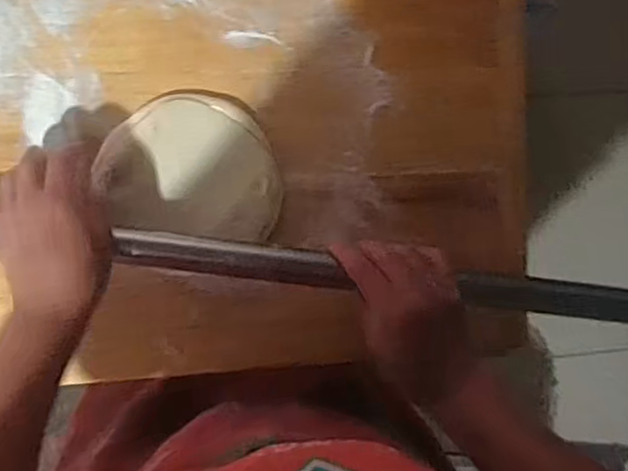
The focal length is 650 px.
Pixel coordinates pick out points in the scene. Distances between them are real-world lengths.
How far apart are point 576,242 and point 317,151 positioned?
156.4 cm

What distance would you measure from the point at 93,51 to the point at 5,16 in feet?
0.259

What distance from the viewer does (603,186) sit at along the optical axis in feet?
6.034

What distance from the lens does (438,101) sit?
603 millimetres

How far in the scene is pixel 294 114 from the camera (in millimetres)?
583

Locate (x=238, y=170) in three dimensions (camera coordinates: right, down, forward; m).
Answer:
(-0.069, -0.060, 0.578)

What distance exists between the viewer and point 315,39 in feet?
1.886

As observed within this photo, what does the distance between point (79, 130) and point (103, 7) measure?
0.109 meters

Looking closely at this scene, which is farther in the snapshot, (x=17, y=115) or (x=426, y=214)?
(x=426, y=214)

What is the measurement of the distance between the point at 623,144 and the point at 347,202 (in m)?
1.402

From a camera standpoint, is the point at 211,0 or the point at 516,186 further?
the point at 516,186

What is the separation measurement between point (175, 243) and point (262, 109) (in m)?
0.143

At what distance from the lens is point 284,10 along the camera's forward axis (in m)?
0.567

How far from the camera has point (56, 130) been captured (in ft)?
1.815

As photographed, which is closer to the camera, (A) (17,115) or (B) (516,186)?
(A) (17,115)

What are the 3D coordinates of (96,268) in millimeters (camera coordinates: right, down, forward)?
(-164, 24, 482)

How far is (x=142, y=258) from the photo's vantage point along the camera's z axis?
53.2 centimetres

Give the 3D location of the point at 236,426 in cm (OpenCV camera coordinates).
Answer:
(-6.5, 15.3, 53.6)

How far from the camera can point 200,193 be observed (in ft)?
1.875

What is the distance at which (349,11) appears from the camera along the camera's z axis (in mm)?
577
